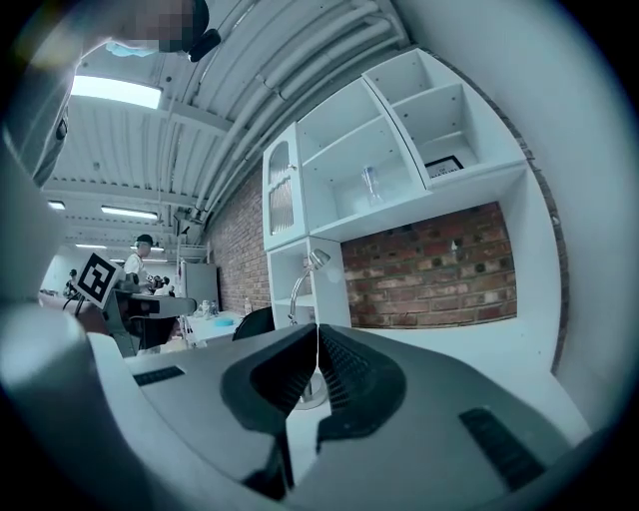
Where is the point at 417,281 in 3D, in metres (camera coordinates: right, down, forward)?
(0.415, 0.118, 0.570)

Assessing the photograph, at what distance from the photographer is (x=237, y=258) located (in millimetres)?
1721

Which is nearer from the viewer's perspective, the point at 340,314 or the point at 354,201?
the point at 340,314

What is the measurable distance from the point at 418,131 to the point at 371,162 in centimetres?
23.6

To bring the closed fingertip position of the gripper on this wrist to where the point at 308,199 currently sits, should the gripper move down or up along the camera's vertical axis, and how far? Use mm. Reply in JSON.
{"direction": "up", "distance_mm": 274}

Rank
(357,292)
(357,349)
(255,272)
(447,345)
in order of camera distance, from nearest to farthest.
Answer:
(357,349)
(447,345)
(357,292)
(255,272)

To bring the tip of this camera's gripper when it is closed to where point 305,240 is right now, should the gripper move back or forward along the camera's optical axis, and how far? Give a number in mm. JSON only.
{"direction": "forward", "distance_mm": 458}

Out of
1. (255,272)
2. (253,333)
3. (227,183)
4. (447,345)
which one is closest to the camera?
(447,345)

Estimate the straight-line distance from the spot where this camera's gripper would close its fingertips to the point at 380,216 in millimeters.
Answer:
417

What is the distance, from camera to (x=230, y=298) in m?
1.866

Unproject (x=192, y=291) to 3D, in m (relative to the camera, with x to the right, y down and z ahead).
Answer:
(-1.865, 0.554, 1.787)

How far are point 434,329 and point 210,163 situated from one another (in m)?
2.947

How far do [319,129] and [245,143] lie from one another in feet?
3.403

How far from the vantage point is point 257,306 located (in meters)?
1.385

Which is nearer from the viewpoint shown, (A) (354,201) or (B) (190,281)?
(A) (354,201)

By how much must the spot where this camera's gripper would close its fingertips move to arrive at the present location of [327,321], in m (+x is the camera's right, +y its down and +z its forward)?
(0.037, 0.204, 0.435)

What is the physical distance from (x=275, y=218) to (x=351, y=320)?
652 millimetres

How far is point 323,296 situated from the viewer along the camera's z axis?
21.78 inches

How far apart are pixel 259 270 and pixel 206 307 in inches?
31.60

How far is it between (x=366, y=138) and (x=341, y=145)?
97 mm

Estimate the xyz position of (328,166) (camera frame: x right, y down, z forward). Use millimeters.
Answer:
(40, -389, 612)

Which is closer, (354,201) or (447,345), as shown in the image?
(447,345)

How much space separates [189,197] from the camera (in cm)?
234.8

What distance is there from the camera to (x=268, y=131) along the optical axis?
3.842ft

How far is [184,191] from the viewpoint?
2145mm

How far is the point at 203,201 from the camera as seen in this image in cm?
212.2

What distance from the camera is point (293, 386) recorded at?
0.078m
